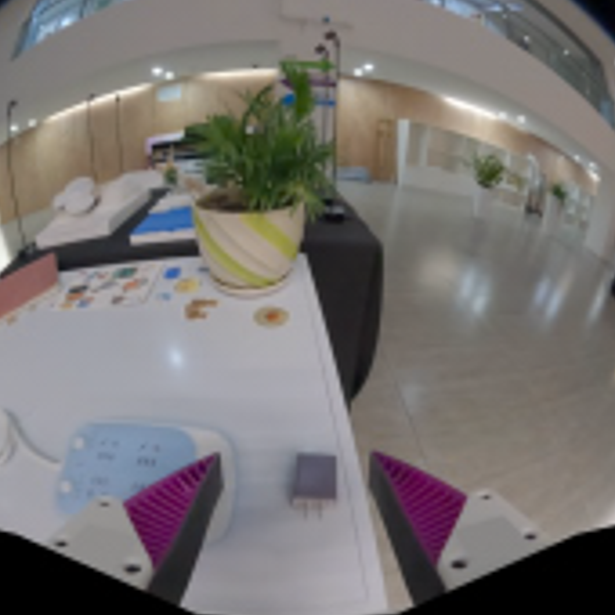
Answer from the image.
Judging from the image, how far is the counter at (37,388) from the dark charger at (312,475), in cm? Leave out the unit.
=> 38.6
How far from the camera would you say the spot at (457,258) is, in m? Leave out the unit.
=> 2.826
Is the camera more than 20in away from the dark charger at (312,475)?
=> no
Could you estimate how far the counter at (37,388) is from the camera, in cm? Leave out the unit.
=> 30.4
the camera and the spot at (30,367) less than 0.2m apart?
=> no
